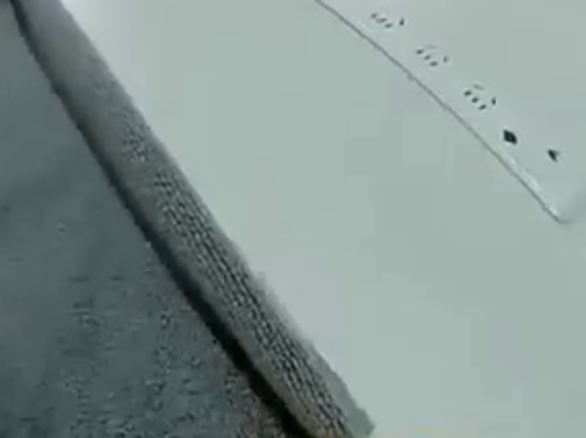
From the viewpoint of this photo, the surface at (426,103) is 229 mm away.
Along the depth axis, the surface at (202,38) lies beyond the surface at (447,200) by 29 mm.
From the look of it, the surface at (334,239) is 172 mm from the camera.
In camera coordinates, the surface at (465,352) has a depth of 156 mm.
From the look of it, the surface at (132,153) is 158 mm from the camera.
The picture puts the surface at (395,35) at a depth of 260 mm.
